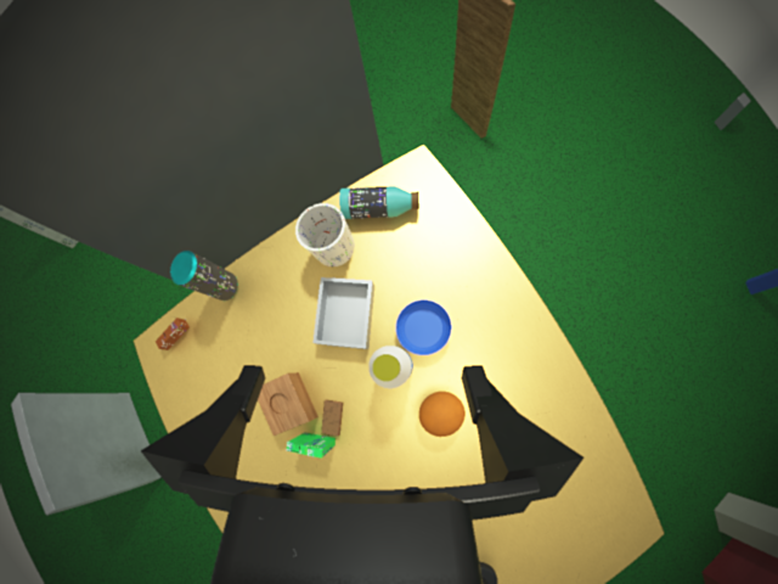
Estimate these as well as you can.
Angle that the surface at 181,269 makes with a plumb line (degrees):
90
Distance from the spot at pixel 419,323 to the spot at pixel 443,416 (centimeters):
15
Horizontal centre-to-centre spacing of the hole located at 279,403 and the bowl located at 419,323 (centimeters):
24
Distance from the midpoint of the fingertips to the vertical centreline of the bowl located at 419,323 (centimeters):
6
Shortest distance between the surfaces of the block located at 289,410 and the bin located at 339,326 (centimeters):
6
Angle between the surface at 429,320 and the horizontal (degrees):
0
